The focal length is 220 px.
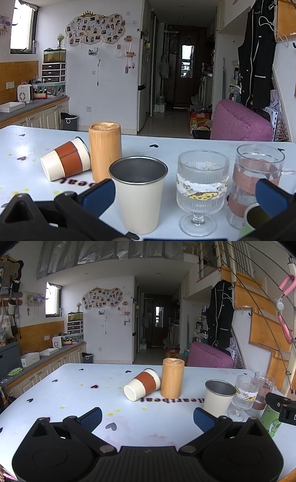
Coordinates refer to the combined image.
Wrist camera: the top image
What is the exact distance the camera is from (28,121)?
2.217 metres

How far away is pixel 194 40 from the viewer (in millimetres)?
4471

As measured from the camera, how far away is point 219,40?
8.762ft

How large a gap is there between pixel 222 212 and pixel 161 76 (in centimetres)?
427.2

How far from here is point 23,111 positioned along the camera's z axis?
2107 mm

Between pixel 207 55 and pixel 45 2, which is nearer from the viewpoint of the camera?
pixel 45 2

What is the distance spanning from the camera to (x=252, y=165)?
270 millimetres

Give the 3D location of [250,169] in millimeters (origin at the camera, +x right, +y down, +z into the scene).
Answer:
(140, 68, 272)

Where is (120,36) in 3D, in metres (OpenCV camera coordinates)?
(-0.413, -1.143, 2.857)

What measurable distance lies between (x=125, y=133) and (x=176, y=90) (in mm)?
1948

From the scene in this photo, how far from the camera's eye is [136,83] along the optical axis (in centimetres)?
298.0

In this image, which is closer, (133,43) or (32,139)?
(32,139)

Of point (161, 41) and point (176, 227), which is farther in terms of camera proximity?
point (161, 41)

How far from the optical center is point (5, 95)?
2.427m

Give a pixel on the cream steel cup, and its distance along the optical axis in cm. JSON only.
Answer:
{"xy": [139, 193], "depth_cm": 27.3}

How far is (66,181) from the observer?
1.493 ft

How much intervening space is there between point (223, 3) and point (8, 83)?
288.4 cm

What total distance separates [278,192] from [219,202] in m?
0.203
